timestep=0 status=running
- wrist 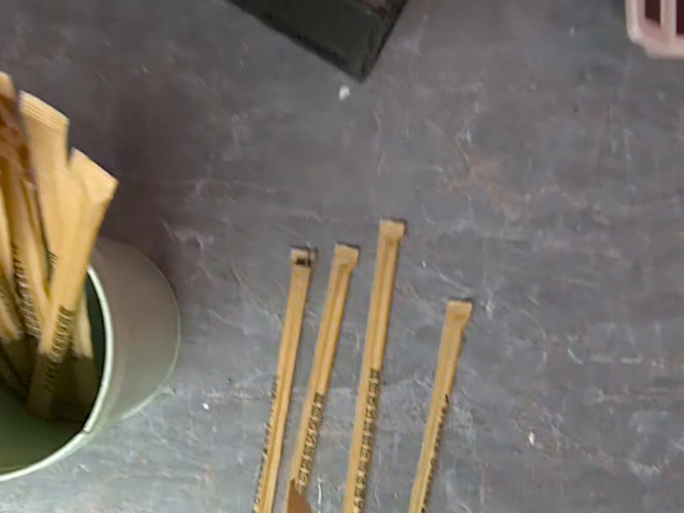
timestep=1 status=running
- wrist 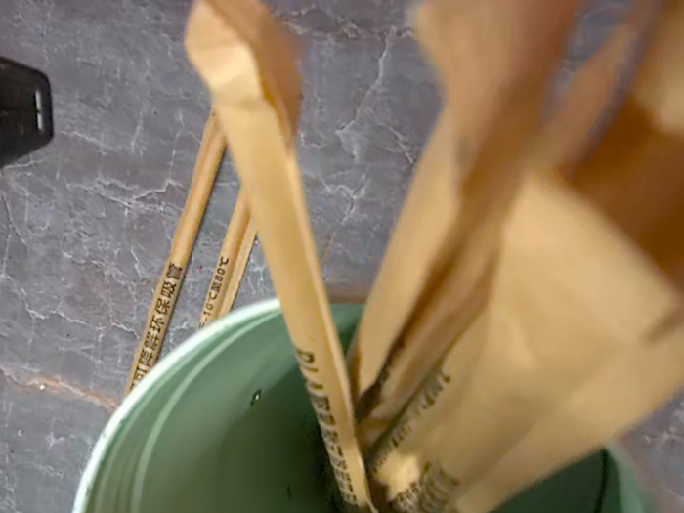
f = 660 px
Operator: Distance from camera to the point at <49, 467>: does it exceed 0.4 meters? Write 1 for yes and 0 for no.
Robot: 0
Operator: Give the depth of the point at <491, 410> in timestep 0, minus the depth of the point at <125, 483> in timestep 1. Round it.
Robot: 0.29 meters
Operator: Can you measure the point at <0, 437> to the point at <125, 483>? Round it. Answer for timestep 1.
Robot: 0.23 meters
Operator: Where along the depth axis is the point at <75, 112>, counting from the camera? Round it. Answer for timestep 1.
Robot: 0.31 meters
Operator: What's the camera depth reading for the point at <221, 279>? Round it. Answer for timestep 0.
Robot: 0.41 meters
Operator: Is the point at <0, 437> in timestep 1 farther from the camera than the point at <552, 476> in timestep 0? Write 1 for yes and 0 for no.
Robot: 0
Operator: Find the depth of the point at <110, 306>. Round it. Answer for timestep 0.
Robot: 0.26 meters
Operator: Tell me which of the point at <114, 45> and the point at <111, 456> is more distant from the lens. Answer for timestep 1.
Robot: The point at <114, 45>
